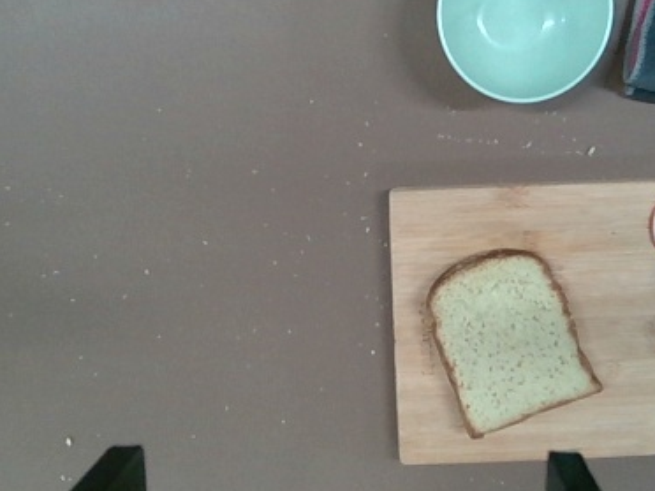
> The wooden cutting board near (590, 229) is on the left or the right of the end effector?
right
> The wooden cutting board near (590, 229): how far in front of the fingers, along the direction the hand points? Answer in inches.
14.8 in
